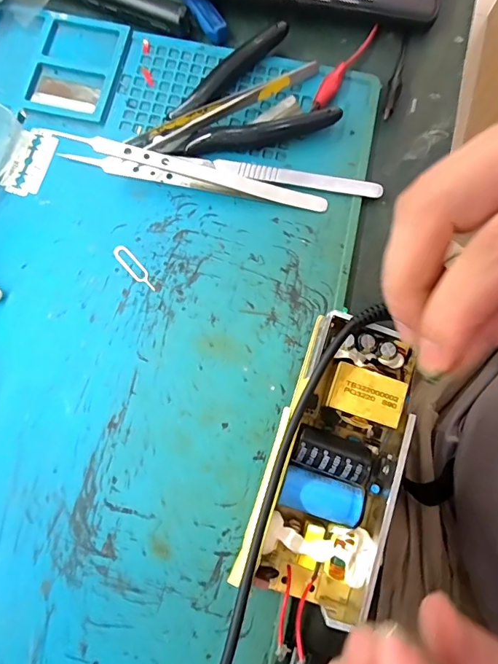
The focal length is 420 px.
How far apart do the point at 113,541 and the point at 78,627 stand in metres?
0.040

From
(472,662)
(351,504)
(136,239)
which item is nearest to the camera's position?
(472,662)

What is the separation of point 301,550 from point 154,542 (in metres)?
0.074

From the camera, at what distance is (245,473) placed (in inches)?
8.37

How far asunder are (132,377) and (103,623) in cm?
11.6

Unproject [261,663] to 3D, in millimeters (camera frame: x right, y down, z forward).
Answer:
(6, 153, 195)

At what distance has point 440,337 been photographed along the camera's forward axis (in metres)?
0.132

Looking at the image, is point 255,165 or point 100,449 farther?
point 255,165

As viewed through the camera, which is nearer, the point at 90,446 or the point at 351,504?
the point at 351,504

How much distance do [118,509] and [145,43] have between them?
0.895 feet

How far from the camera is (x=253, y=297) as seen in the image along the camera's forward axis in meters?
0.230

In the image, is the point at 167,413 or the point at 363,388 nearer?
the point at 363,388

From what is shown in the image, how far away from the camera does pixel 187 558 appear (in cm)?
20.7

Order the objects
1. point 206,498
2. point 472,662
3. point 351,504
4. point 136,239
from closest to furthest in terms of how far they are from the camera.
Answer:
point 472,662, point 351,504, point 206,498, point 136,239

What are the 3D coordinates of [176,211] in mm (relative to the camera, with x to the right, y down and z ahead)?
(-41, -70, 242)

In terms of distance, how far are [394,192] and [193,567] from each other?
9.00 inches

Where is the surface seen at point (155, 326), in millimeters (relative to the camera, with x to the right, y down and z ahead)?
(-50, -3, 229)

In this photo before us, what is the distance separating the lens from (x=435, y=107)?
0.247 m

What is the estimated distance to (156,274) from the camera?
0.768ft

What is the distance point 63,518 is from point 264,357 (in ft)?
0.418

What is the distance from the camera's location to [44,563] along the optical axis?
8.24 inches

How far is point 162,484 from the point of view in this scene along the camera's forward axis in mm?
215

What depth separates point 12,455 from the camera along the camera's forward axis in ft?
0.721
